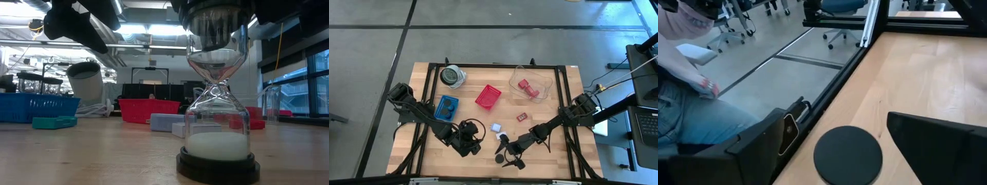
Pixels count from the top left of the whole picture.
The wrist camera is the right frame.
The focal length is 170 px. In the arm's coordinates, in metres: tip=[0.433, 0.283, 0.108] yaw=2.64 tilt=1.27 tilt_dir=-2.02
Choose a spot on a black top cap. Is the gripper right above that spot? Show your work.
Black top cap: pixel (848, 153)
Going straight down, the gripper lands at: (840, 138)
Gap right in the image: about 0.004 m
Gap up in the image: about -0.013 m
Image right, in the arm's axes = (cos(yaw), sin(yaw)) = (cos(2.64), sin(2.64)) = (-0.877, 0.481)
Image up, in the arm's axes = (-sin(yaw), cos(yaw)) = (-0.481, -0.877)
Move = gap right * image right + gap up * image up = 0.004 * (-0.877, 0.481) + (-0.013) * (-0.481, -0.877) = (0.003, 0.013) m
Target = tip + move = (0.433, 0.283) + (0.003, 0.013) = (0.436, 0.296) m
Length of the move = sqrt(0.003^2 + 0.013^2) = 0.013 m
Lined up (within 0.02 m)? 0.013 < 0.02, so yes
